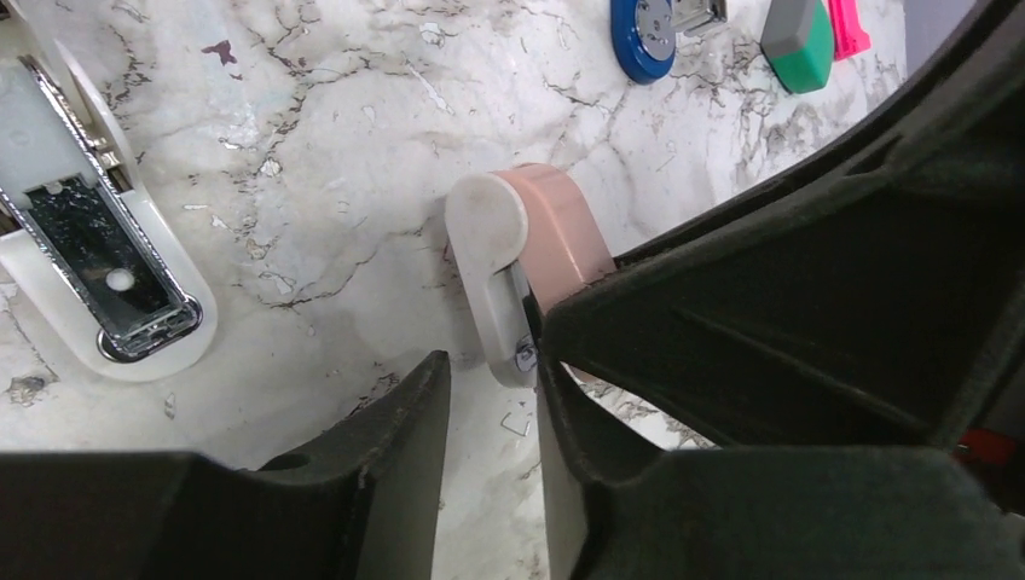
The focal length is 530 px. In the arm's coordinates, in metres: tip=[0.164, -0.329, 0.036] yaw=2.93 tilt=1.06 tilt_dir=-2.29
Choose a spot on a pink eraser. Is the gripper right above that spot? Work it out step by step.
Pink eraser: pixel (852, 36)
Where the gripper would land: (491, 362)
Gap right in the picture ≈ 0.322 m
Gap up in the picture ≈ 0.199 m
Picture right, in the arm's axes = (cos(yaw), sin(yaw)) = (cos(2.93), sin(2.93)) = (-0.978, 0.210)
Picture up, in the arm's axes = (-sin(yaw), cos(yaw)) = (-0.210, -0.978)
Move = gap right * picture right + gap up * picture up = 0.322 * (-0.978, 0.210) + 0.199 * (-0.210, -0.978) = (-0.357, -0.127) m
New position = tip + move = (0.164, -0.329) + (-0.357, -0.127) = (-0.193, -0.456) m
Distance to move = sqrt((-0.357)^2 + (-0.127)^2) = 0.379 m
Lined up (within 0.02 m)? 0.379 >= 0.02, so no
